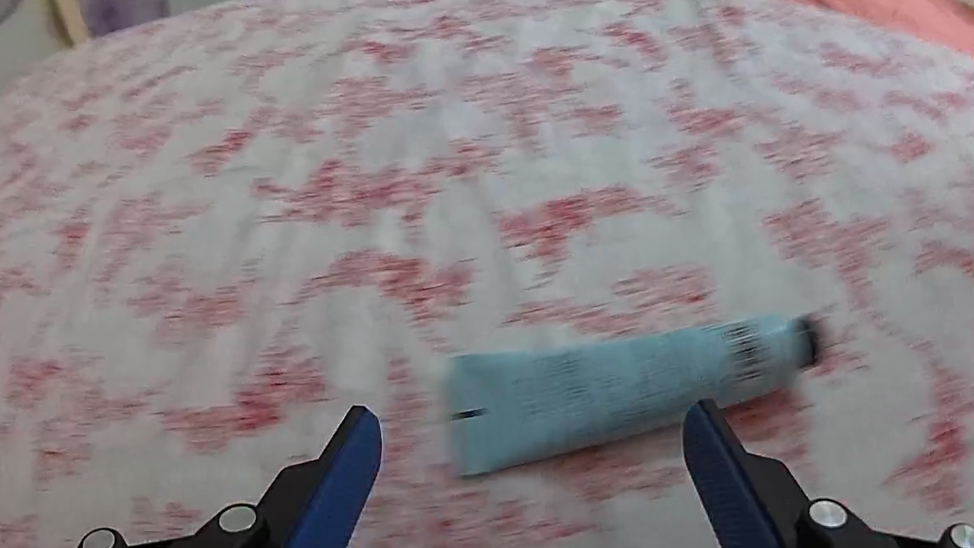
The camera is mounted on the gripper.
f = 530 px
viewer distance to the light blue tube	0.144 m
the flowered cloth distance to camera	0.234 m
the flowered cloth at [452, 150]–the light blue tube at [626, 392] distance	0.143 m
gripper opening for the light blue tube	0.029 m
